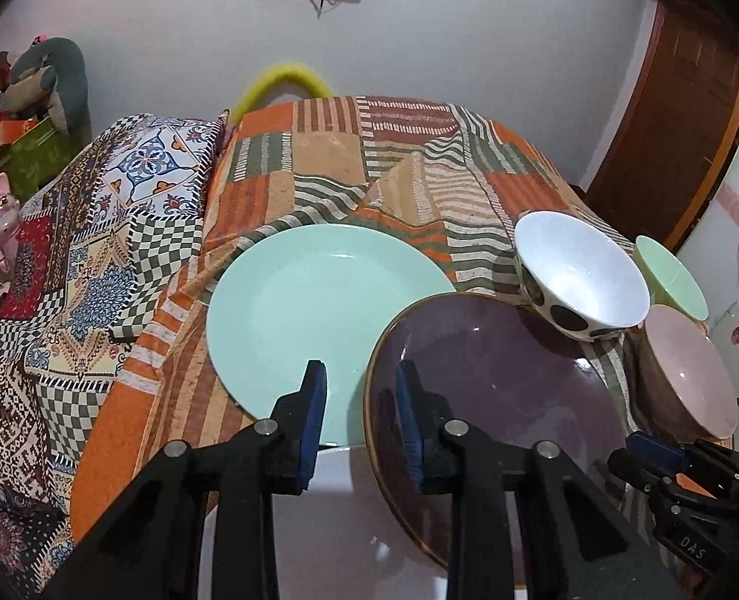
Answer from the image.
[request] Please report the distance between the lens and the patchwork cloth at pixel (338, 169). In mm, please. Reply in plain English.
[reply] Roughly 436 mm.
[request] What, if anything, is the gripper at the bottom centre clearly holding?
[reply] Nothing clearly; its fingers are apart.
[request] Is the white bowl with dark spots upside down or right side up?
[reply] It is right side up but tilted, with its open side showing.
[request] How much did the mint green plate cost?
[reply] Can't tell from the photo.
